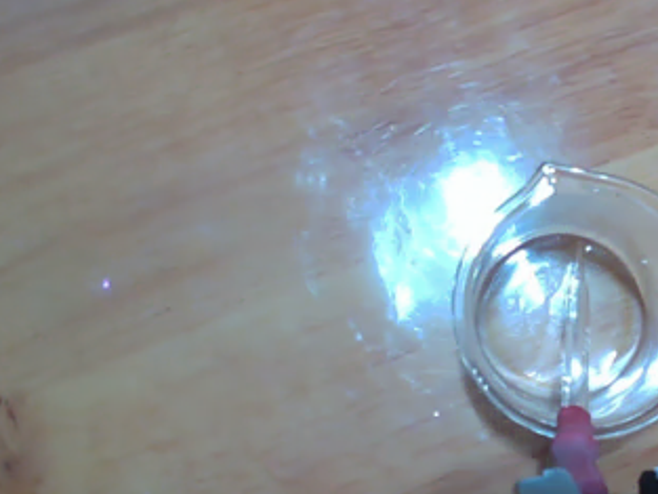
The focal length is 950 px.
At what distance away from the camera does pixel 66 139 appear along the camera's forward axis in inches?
14.53

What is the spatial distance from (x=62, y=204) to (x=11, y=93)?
46 millimetres

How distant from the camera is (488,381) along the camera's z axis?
33.1cm

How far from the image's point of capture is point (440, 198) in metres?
0.346

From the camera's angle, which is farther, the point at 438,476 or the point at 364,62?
the point at 364,62

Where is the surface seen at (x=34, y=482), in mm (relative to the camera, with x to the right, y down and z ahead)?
(-105, 85, 355)

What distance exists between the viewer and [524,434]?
331 mm

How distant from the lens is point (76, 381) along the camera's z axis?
1.172ft

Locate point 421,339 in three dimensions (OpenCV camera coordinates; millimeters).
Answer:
(33, 33, 341)

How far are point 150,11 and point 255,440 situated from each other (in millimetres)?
164

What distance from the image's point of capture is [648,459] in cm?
32.4

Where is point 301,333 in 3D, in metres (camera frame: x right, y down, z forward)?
(-0.010, 0.031, 0.347)

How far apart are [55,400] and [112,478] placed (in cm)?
3.5

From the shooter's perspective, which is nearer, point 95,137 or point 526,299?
point 526,299

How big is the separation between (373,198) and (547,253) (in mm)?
67

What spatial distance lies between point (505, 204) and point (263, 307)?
96mm

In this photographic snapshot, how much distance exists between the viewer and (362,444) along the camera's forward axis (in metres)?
0.339

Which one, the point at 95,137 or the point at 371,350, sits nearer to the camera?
the point at 371,350

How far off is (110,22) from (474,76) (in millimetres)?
137

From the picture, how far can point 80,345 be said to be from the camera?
1.176 ft

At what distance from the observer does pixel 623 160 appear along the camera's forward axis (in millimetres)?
338
